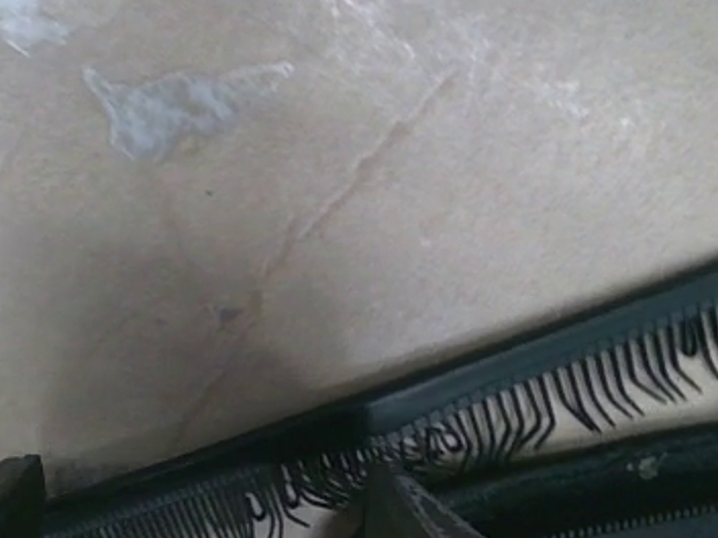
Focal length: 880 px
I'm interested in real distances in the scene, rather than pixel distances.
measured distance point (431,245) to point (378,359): 0.9 in
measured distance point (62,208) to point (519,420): 3.5 in
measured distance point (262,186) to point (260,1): 1.1 in
